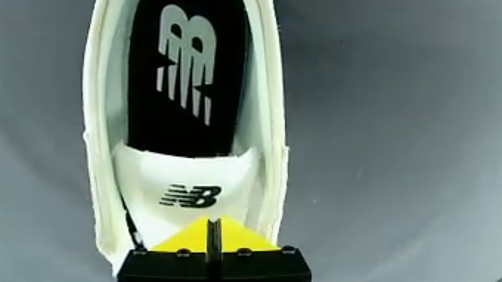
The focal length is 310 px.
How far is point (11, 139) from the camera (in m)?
0.206
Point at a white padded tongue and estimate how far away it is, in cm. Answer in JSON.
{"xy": [170, 191], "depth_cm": 11.0}
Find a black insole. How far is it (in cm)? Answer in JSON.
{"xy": [186, 53], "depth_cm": 15.4}
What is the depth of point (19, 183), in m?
0.212
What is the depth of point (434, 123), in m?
0.200
